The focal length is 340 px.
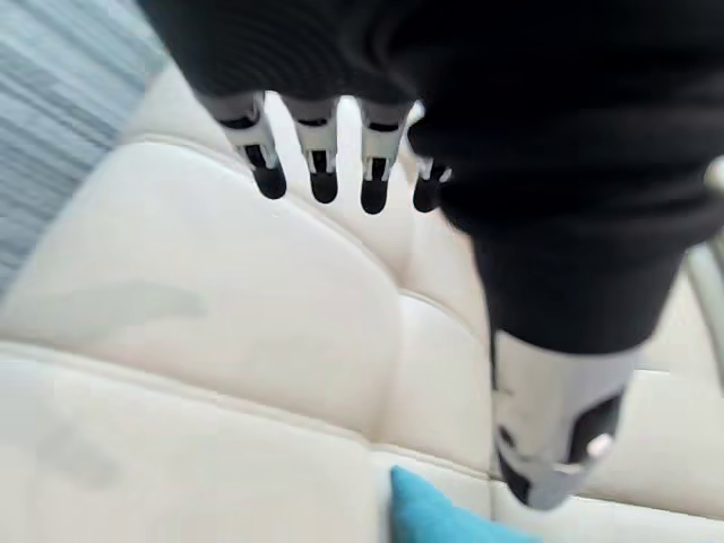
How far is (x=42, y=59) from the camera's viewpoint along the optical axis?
539 mm

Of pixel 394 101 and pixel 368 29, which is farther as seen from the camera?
pixel 394 101

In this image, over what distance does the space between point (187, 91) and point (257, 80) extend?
314 mm

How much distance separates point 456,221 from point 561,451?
6.1 cm

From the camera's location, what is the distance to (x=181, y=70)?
7.1 cm

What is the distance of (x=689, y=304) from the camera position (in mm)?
617

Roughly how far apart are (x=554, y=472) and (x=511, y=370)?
0.036 m

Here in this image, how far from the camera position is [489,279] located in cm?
6.4

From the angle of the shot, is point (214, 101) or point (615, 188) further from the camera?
point (214, 101)

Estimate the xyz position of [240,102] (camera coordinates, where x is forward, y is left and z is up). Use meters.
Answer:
(0.083, 0.031, 0.044)

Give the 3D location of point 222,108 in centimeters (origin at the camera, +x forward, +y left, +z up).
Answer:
(8.8, 3.8, 4.4)

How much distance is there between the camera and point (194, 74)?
69 millimetres

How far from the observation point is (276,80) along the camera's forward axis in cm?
6.6

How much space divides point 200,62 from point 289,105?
0.026 m

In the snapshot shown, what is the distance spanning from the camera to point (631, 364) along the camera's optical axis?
0.211 feet

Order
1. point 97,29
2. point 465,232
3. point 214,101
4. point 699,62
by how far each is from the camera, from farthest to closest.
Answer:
1. point 97,29
2. point 214,101
3. point 465,232
4. point 699,62

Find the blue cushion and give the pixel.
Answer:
(447, 518)

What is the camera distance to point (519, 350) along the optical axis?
0.216 ft
